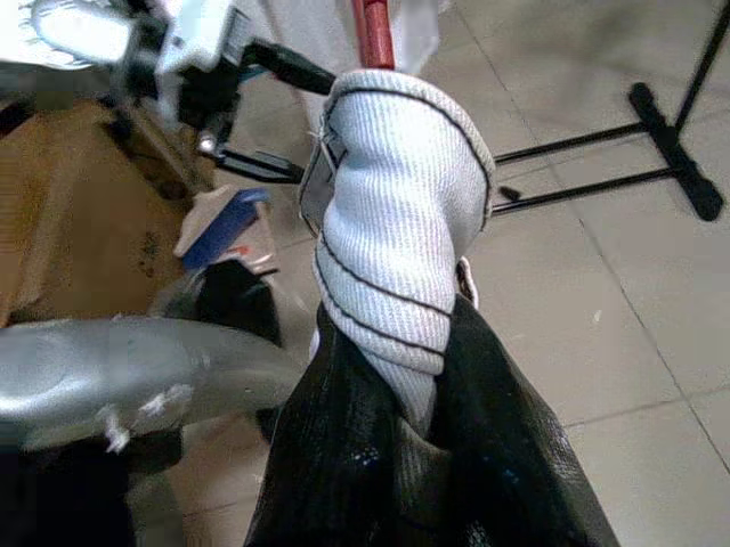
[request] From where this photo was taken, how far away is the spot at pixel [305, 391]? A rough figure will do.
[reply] 61 mm
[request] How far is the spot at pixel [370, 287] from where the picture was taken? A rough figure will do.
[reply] 64 mm
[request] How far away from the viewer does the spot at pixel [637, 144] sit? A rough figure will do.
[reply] 1053 mm
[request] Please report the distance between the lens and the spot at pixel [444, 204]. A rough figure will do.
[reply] 69 mm
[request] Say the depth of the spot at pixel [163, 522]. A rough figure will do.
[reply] 904 mm
